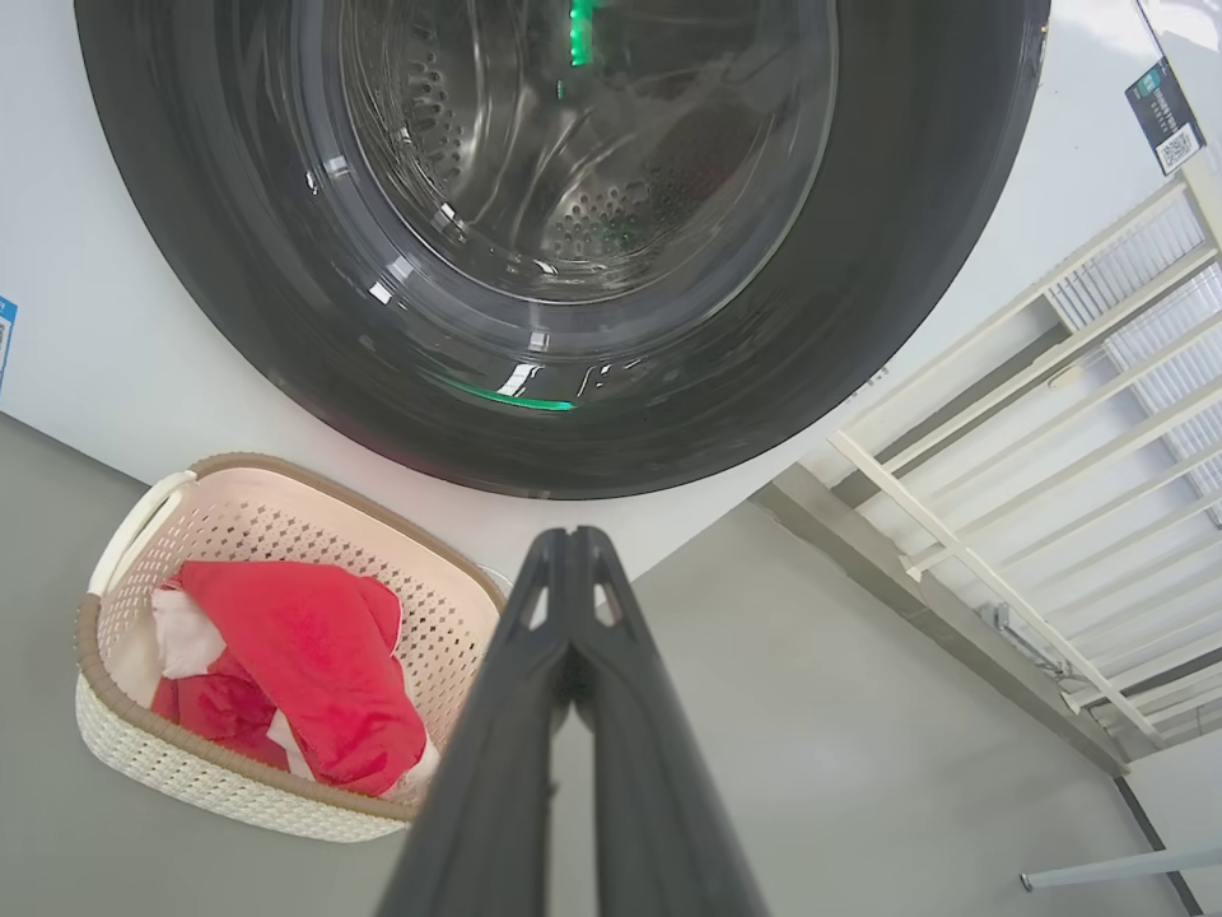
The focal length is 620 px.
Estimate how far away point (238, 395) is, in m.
0.465
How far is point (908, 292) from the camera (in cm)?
35.8
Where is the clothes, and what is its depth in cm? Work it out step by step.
Position in the image: (301, 650)
Edges: (163, 676), (404, 679)
Size in the image = sqrt((404 - 163)**2 + (679 - 676)**2) = 241 px
Real size ~ 17.3 cm
Distance = focal length * real size / size in the image = 620 * 17.3 / 241 = 44.5 cm
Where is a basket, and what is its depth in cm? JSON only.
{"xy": [135, 753], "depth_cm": 33.7}
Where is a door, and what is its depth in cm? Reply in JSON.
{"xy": [264, 357], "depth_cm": 40.3}
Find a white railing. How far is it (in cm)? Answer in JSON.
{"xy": [1155, 484], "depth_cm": 143.7}
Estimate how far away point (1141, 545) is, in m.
1.571
